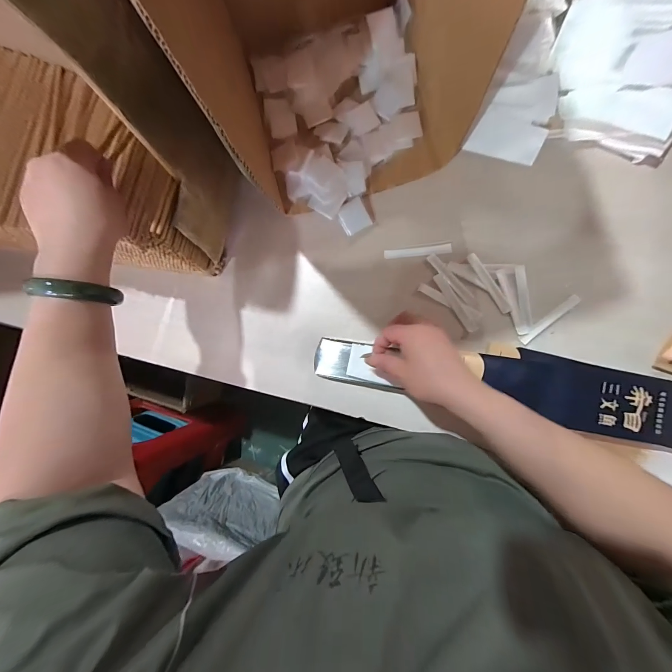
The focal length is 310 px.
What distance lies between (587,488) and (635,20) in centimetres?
51.4

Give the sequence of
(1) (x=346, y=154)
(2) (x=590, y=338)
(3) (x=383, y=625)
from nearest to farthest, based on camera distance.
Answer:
(3) (x=383, y=625)
(2) (x=590, y=338)
(1) (x=346, y=154)

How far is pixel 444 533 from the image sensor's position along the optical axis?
0.236m

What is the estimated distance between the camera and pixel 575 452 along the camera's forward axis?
10.37 inches

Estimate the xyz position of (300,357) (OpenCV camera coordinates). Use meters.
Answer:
(-0.050, 0.031, 0.439)

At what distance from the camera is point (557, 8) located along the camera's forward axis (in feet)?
1.270

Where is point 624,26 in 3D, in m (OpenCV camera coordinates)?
(0.332, -0.357, 0.352)

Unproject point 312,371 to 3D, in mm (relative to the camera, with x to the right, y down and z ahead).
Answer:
(-34, 50, 437)

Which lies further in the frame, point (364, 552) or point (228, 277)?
point (228, 277)

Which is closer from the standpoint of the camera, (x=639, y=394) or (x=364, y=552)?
(x=364, y=552)

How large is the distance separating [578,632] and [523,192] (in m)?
0.458

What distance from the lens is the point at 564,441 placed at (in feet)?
0.876

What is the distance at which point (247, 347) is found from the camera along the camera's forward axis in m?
0.449

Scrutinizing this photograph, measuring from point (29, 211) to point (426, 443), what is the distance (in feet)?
1.563

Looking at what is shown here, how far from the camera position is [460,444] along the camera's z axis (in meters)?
0.371

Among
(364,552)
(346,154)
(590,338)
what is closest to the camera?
(364,552)

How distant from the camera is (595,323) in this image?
393 millimetres

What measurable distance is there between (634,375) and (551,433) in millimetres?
181

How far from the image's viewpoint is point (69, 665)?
0.158 meters

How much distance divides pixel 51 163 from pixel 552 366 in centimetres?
55.9

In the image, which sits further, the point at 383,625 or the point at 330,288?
the point at 330,288

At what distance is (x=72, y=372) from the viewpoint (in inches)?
10.34

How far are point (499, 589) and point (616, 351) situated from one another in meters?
0.336
